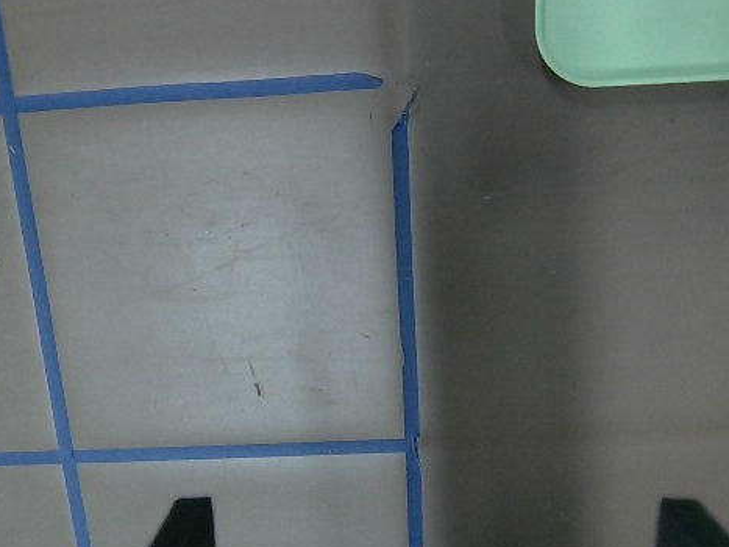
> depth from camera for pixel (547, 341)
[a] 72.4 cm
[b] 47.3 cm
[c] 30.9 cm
b
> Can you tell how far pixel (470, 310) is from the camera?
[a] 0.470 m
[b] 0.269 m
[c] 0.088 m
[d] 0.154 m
a
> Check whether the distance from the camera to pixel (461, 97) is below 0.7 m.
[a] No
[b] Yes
b
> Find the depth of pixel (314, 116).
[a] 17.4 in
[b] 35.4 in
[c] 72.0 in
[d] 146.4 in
a
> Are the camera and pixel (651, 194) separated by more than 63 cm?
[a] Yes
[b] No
b
